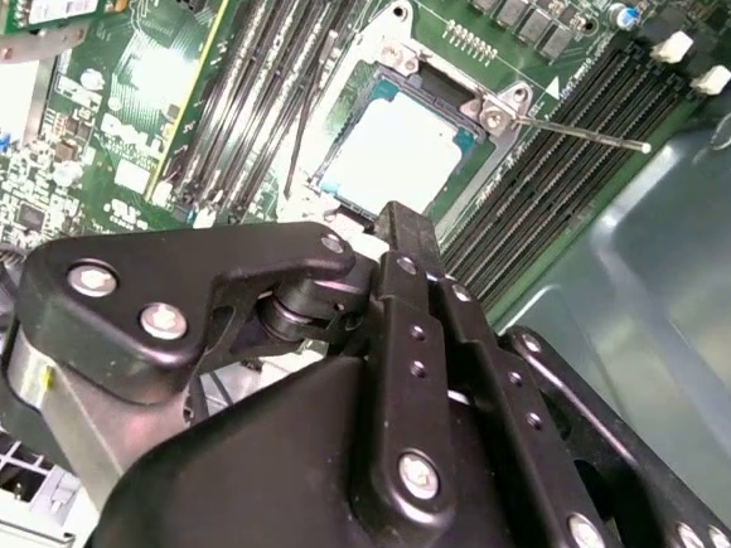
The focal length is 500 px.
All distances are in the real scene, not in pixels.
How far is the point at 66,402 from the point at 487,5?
175 millimetres

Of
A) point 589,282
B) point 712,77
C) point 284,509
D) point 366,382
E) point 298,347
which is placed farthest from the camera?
point 589,282

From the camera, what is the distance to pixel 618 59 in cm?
18.3

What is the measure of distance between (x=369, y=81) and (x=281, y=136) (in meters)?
0.04

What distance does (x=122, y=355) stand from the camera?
0.07 m

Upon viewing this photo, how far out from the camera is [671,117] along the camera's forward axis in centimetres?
19.6

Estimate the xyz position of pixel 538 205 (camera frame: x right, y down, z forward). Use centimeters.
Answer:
(7.6, -3.0, 21.9)

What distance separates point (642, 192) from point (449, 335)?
149mm

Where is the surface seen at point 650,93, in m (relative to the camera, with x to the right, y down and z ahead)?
(0.110, -0.070, 0.190)

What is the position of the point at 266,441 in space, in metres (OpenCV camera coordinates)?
(-0.013, 0.022, 0.065)

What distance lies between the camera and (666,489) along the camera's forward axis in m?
0.09

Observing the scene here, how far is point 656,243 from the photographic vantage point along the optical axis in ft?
0.62

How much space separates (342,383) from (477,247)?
0.529 ft

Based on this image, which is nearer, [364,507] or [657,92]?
[364,507]

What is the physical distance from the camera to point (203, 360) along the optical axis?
3.78 inches

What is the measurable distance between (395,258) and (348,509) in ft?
0.23

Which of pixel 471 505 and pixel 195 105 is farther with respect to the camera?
pixel 195 105

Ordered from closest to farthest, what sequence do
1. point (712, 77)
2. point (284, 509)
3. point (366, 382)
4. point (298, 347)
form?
point (284, 509), point (366, 382), point (298, 347), point (712, 77)

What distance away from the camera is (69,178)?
0.22 m

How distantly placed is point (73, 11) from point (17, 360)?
0.12 m

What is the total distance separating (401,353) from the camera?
0.276 ft

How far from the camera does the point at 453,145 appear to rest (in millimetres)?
200

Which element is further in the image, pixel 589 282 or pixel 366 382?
pixel 589 282
